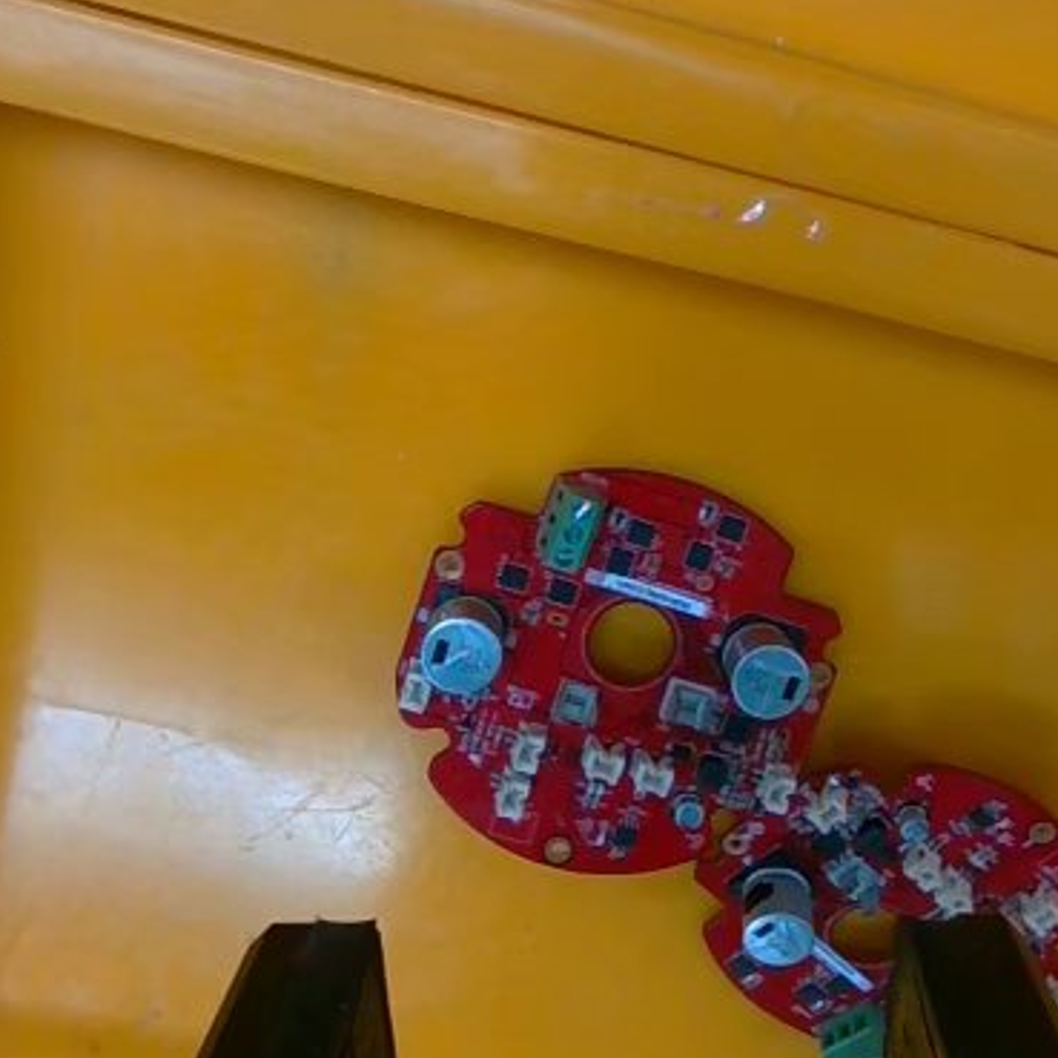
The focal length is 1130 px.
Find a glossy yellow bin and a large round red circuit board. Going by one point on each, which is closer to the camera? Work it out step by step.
Glossy yellow bin: at (374, 44), depth: about 15.4 cm
Large round red circuit board: at (546, 752), depth: about 24.5 cm
Depths: 15.4 < 24.5
Closer to the camera: glossy yellow bin
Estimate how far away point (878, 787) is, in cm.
25.4
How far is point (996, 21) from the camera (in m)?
0.21
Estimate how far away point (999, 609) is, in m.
0.25
